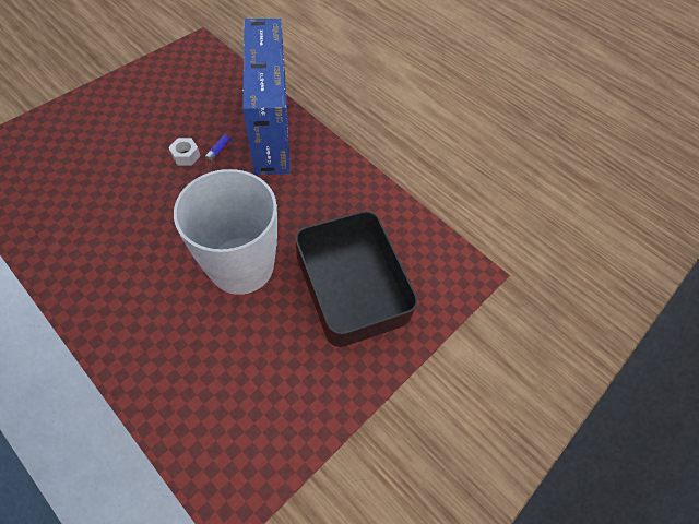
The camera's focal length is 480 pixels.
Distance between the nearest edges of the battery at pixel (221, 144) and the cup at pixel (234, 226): 12.5 cm
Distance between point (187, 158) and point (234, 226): 13.6 cm
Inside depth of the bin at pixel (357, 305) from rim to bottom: 3.7 cm
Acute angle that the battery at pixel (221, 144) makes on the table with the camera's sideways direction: 63 degrees
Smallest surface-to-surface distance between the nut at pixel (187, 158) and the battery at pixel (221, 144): 1.0 cm
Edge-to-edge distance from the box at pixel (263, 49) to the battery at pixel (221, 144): 3.2 cm
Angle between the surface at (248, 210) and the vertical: 6 degrees
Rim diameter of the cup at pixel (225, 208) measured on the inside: 9.2 cm
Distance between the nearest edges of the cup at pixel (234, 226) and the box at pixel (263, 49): 8.7 cm
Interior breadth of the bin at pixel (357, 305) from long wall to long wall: 9.7 cm
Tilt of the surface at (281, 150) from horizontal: 90 degrees
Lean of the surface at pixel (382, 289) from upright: 90 degrees
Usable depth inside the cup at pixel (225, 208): 10.9 cm
